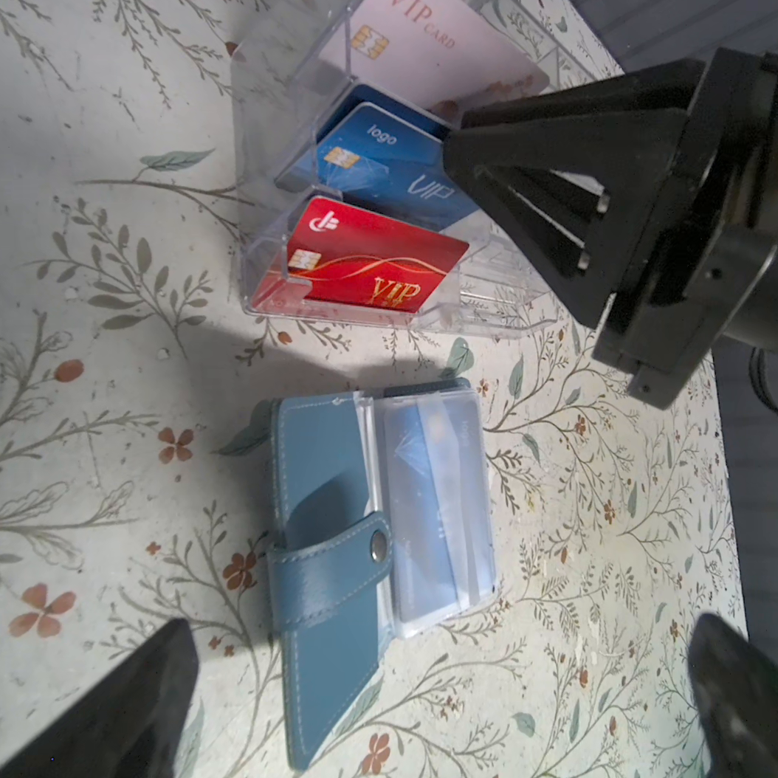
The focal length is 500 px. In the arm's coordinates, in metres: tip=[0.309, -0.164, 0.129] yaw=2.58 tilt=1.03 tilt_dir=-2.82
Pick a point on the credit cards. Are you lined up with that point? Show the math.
Credit cards: at (381, 162)
Spot straight below the gripper: (187, 584)
Gap right in the image ~ 0.031 m
Gap up in the image ~ 0.141 m
Image right, in the arm's axes = (cos(yaw), sin(yaw)) = (cos(2.58), sin(2.58)) = (-0.846, 0.533)
Image up, in the arm's axes = (-sin(yaw), cos(yaw)) = (-0.533, -0.846)
Move = gap right * image right + gap up * image up = 0.031 * (-0.846, 0.533) + 0.141 * (-0.533, -0.846) = (-0.101, -0.103) m
Goal = tip + move = (0.309, -0.164) + (-0.101, -0.103) = (0.208, -0.267) m
Length of the move = sqrt((-0.101)**2 + (-0.103)**2) = 0.144 m
Lined up (within 0.02 m)? 0.144 >= 0.02, so no
